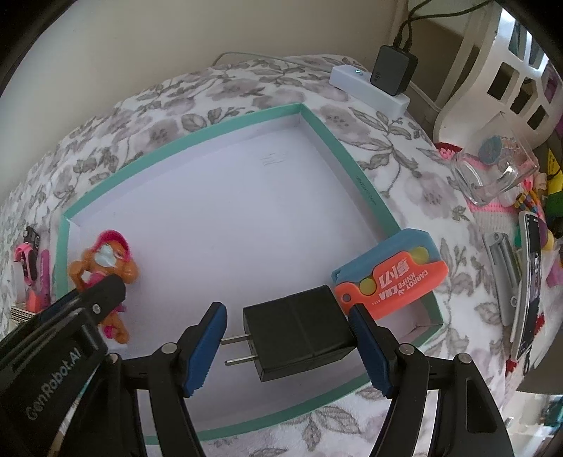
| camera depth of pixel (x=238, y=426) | 9.9 centimeters. |
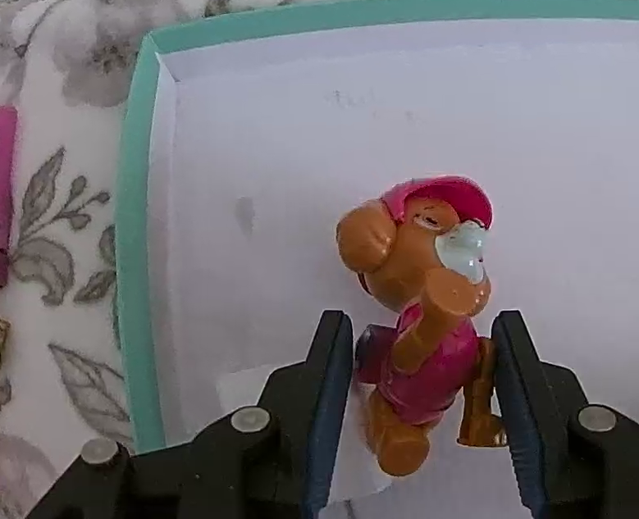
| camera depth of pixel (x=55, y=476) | 16.2 centimeters. |
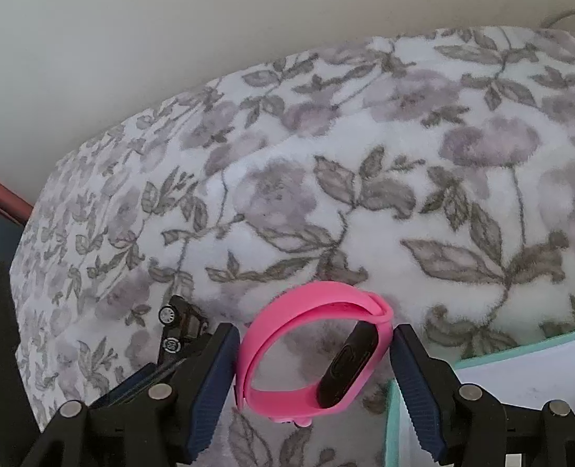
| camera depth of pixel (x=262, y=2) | 29.1 centimeters. |
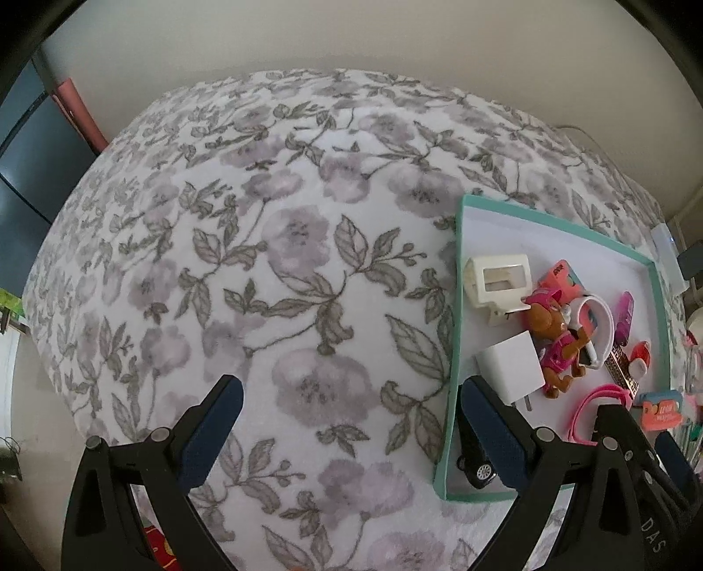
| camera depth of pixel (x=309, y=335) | 19.9 centimeters. |
